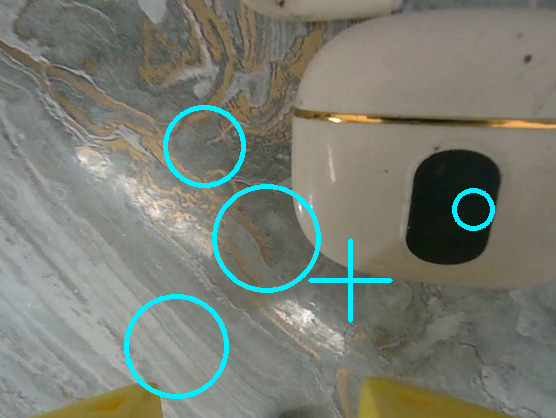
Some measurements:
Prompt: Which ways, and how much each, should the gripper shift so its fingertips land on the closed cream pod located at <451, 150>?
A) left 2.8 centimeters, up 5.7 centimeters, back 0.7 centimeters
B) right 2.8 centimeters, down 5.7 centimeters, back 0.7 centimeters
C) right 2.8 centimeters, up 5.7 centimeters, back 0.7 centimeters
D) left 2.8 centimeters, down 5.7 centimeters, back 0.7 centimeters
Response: C

